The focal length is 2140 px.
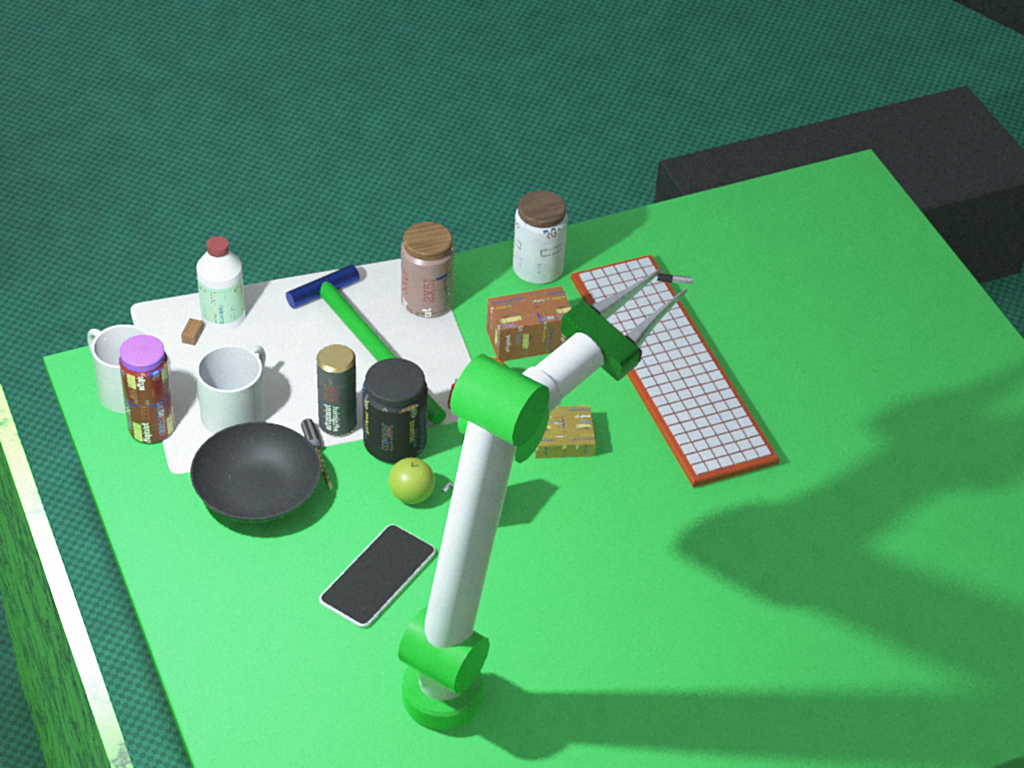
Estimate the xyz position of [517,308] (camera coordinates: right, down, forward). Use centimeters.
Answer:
(0.8, -10.7, 303.7)

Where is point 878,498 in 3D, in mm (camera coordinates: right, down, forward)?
(496, 155, 2905)

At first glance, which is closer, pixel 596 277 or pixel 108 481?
pixel 108 481

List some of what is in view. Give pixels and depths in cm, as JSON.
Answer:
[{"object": "mug", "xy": [230, 386], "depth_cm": 297.8}, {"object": "box", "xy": [568, 434], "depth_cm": 292.7}]

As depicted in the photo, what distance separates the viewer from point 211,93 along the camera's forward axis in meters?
4.556

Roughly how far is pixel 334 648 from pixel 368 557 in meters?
0.146

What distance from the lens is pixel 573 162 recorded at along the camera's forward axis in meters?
4.449

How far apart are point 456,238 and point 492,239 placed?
0.072 metres

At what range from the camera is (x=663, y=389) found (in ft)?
9.863

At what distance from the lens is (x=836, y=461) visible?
2.949 m

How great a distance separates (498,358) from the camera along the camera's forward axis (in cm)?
304.8

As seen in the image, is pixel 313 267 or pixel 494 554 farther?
pixel 313 267

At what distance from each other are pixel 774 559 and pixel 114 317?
1709mm

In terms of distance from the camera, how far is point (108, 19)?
15.481 feet

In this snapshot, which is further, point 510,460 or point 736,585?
point 736,585

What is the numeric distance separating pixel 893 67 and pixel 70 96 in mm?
1783

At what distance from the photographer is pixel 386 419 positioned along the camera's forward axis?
2.841m

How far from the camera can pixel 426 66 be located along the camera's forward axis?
465.0cm
